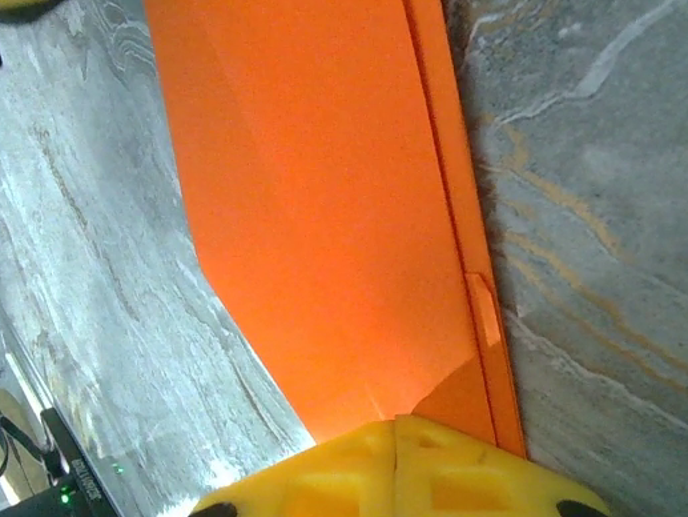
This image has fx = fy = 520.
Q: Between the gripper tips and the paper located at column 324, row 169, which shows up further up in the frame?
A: the paper located at column 324, row 169
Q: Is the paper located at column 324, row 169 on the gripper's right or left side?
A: left
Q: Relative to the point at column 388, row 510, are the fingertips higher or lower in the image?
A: higher
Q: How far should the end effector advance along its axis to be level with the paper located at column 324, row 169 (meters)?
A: roughly 0.020 meters
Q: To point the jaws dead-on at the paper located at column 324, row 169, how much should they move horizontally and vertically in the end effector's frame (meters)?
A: left 0.013 meters, then up 0.045 meters
